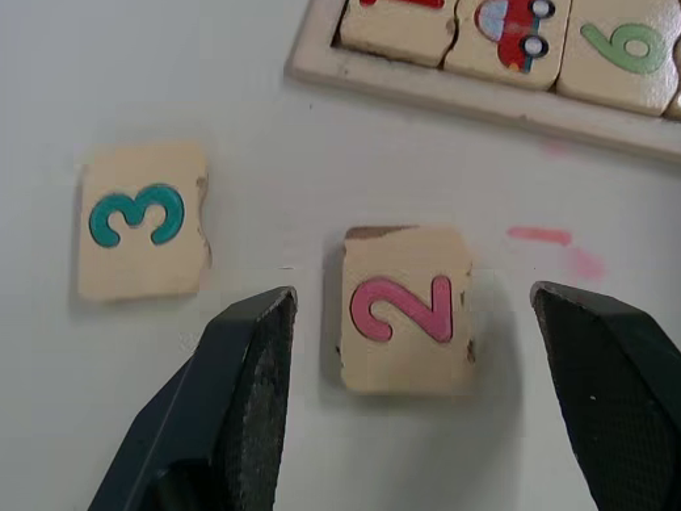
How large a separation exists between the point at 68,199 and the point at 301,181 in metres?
0.05

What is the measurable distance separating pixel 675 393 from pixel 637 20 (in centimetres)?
10.8

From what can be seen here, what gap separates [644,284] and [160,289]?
10.7 cm

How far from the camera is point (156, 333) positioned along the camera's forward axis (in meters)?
0.11

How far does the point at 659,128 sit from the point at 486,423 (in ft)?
0.27

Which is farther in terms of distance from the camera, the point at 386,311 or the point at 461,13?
the point at 461,13

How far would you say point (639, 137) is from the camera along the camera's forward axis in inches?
4.66

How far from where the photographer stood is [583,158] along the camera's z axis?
12.0 cm

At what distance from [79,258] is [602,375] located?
108 millimetres

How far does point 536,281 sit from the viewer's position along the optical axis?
112 mm

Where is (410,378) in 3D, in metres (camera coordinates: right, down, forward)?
(0.014, 0.025, 0.104)

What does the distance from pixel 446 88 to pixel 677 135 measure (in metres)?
0.06

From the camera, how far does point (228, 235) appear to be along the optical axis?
0.389 ft

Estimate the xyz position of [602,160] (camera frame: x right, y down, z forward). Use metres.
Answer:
(0.063, -0.023, 0.120)

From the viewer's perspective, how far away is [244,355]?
0.07 m

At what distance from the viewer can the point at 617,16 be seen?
0.414 ft

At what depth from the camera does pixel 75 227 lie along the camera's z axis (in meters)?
0.12

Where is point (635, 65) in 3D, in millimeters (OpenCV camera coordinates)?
(73, -47, 122)

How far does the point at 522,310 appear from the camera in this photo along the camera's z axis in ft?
0.36
